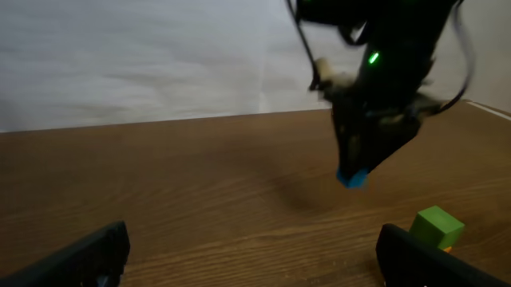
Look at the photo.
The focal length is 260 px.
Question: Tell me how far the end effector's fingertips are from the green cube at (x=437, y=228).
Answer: 225 millimetres

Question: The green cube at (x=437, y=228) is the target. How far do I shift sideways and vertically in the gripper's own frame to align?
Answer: right: 165 millimetres, down: 100 millimetres

